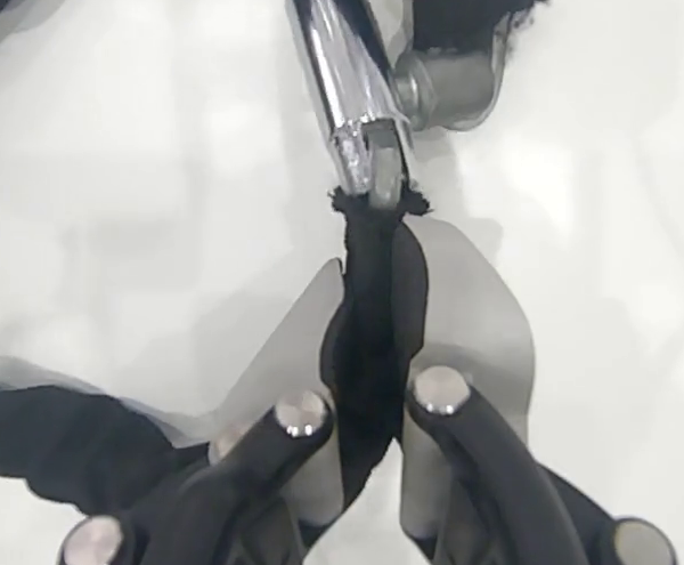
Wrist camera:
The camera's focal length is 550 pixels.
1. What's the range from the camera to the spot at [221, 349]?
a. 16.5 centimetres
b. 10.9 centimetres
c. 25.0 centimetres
a
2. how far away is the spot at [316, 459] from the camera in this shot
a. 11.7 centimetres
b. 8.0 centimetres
b
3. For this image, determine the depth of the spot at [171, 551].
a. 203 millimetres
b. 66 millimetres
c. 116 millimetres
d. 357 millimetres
b
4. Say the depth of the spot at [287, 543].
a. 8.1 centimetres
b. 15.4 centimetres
a
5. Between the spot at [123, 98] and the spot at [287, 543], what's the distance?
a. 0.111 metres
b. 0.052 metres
a
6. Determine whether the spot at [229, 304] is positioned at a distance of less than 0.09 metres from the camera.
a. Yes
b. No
b
